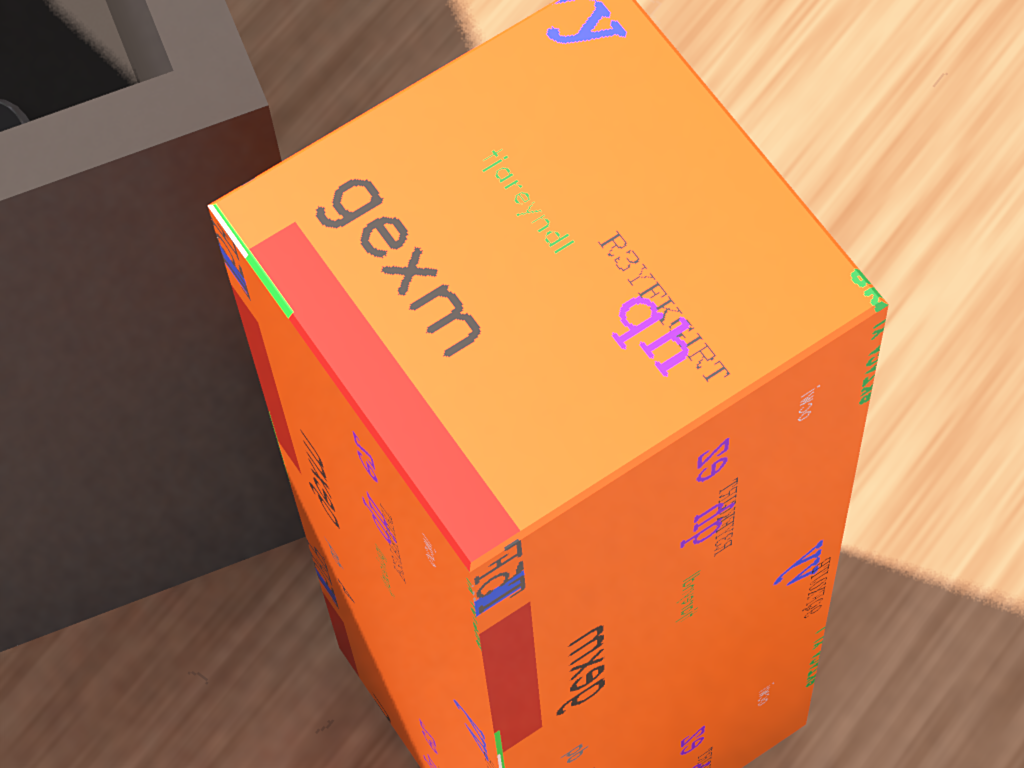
> closer to camera: the box near column 562, row 401 or the spot at column 323, row 39?
The box near column 562, row 401.
> Of the spot at column 625, row 709 and the spot at column 71, row 605, which lies nearer to the camera?
The spot at column 625, row 709.
> Depth to the spot at column 845, row 442, please.
~41.1 cm.
> the spot at column 896, row 98 further than 130 cm from cam
No.
> What distance is the spot at column 782, row 674 from the camera at?
~50.2 cm.
> What's the distance from my viewpoint to the spot at column 733, row 688?
~48.9 cm.
> Could you work out the distance between the spot at column 845, row 442 and the spot at column 323, row 39?
~24.9 cm.
